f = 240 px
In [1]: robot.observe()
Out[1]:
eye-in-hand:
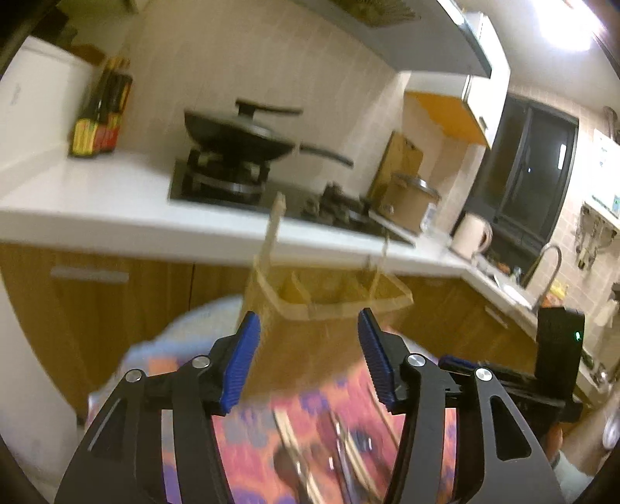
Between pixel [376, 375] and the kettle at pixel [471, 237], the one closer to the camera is pixel [376, 375].
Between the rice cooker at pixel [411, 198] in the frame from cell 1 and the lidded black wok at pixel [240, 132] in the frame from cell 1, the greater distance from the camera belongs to the rice cooker.
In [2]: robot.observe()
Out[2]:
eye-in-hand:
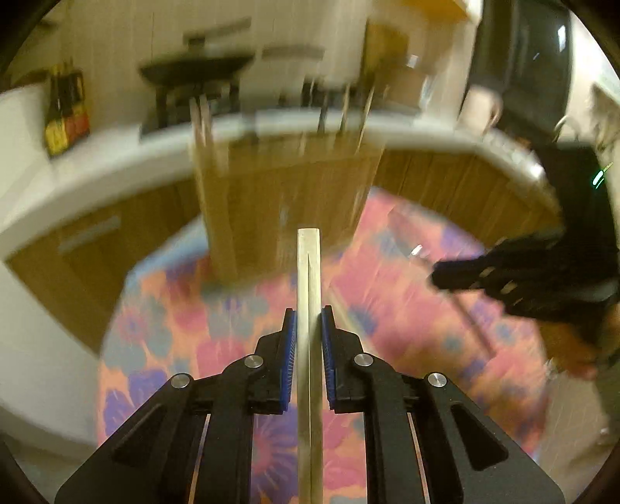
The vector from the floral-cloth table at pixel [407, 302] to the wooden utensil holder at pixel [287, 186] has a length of nineteen centimetres.
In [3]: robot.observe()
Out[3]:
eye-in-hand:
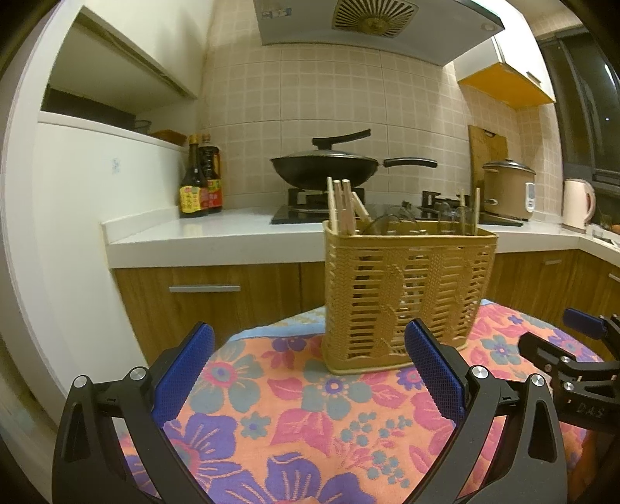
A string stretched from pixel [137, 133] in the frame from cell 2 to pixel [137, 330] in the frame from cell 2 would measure thirty-eight centimetres.
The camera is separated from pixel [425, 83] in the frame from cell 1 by eighty-six centimetres.
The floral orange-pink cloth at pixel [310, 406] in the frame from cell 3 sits eighteen centimetres from the camera.
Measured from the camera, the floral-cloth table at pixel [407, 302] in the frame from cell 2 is twenty-six centimetres away.
